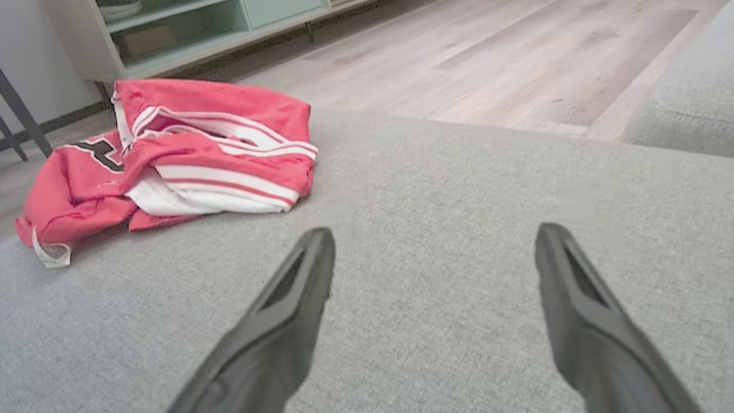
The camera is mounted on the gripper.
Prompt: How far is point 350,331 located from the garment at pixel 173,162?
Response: ~209 millimeters.

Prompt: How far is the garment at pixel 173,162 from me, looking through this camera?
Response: ~379 millimeters.

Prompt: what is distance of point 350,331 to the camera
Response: ~243 millimeters.

